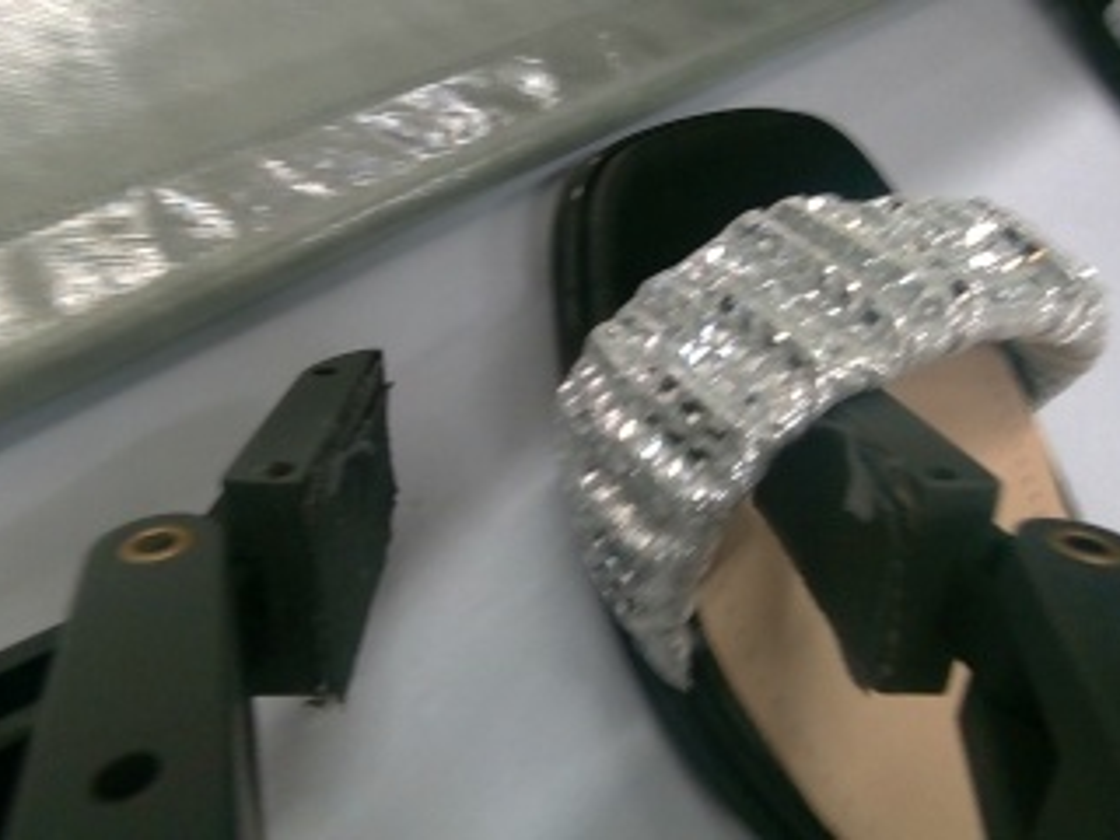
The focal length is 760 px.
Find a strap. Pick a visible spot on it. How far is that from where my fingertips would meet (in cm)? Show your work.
Where the fingertips would meet: at (562, 387), depth ~ 10.8 cm
Strap: at (817, 330), depth ~ 8.9 cm
Ahead = object depth - fingertip depth = 8.9 - 10.8 = -1.9 cm
Right of the fingertips ~ 2.9 cm
Down from the fingertips ~ -0.6 cm
Distance = sqrt(ahead**2 + right**2 + down**2) = sqrt((-1.9)**2 + 2.9**2 + (-0.6)**2) = 3.5 cm
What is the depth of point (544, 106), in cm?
15.6
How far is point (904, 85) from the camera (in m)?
0.193
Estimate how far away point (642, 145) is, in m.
0.141
